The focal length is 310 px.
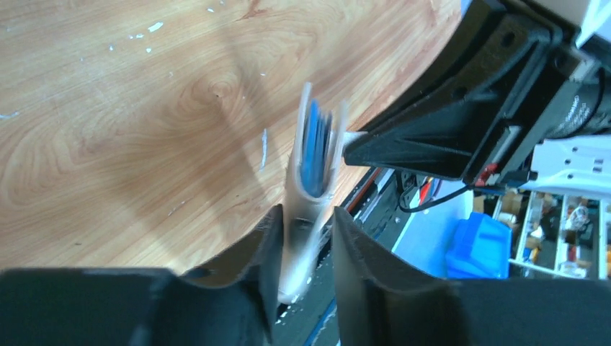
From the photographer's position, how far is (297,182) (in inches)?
5.31

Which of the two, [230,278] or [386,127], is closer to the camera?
[230,278]

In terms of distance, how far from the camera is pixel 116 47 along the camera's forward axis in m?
0.15

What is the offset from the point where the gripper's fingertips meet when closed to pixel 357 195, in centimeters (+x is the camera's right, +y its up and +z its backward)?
(5.6, -0.6, -21.9)

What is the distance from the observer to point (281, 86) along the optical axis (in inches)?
9.59

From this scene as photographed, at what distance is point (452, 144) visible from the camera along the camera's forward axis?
0.20 m

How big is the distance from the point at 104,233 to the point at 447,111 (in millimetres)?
200

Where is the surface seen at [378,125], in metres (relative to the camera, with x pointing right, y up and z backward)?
(0.044, 0.033, -0.205)

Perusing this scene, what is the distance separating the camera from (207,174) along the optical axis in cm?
20.3

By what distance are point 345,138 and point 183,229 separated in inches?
4.69

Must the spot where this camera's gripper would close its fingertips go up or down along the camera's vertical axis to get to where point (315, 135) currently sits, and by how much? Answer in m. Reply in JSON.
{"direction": "up", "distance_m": 0.036}

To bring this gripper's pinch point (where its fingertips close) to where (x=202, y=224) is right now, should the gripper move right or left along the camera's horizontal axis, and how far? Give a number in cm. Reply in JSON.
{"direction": "left", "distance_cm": 7.0}

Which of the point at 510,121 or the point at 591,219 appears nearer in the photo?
the point at 510,121

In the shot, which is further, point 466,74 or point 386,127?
point 386,127

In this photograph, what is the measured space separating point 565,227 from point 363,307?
18.027 feet

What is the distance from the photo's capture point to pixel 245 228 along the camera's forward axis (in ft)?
0.77

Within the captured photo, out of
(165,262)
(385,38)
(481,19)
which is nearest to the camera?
(481,19)

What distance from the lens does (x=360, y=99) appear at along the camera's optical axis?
338mm

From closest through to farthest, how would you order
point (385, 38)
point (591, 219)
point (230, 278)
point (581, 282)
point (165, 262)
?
1. point (581, 282)
2. point (230, 278)
3. point (165, 262)
4. point (385, 38)
5. point (591, 219)

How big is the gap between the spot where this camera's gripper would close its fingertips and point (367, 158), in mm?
77

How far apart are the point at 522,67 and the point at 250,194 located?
184mm

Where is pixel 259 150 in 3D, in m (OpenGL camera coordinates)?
(-0.039, 0.019, -0.236)

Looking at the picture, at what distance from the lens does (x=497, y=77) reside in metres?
0.16

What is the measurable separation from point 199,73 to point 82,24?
0.200 feet

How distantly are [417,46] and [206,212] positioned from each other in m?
0.38

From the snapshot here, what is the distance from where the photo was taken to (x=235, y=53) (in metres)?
0.21

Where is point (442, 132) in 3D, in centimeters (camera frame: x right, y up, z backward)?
(8.3, 2.7, -19.5)
